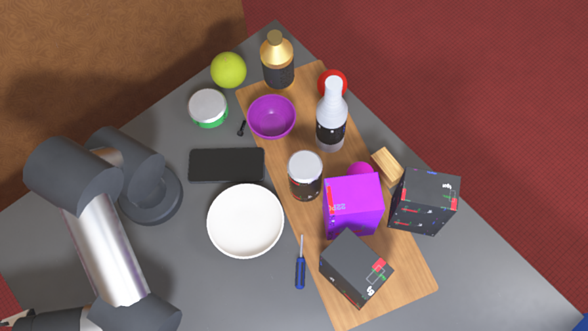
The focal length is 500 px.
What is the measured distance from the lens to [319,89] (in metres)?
1.079

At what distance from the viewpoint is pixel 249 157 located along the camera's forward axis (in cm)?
105.5

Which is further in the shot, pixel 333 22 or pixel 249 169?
pixel 333 22

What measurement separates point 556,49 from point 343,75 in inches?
47.45

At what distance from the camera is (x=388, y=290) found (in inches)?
37.41

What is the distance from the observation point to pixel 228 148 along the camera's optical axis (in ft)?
3.495

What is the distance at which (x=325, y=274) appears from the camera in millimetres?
929

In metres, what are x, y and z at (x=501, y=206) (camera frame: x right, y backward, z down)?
(0.684, -1.648, 0.135)

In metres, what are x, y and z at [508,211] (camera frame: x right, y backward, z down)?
(0.703, -1.641, 0.150)

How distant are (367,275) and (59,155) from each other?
0.507m

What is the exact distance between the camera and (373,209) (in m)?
0.833

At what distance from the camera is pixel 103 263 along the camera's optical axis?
738mm

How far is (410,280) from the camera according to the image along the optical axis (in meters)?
0.956

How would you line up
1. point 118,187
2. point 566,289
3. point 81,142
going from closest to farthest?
point 118,187 → point 81,142 → point 566,289

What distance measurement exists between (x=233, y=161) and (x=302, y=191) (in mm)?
182

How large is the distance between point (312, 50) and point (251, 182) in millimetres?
996

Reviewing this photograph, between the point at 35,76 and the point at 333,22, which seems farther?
the point at 333,22
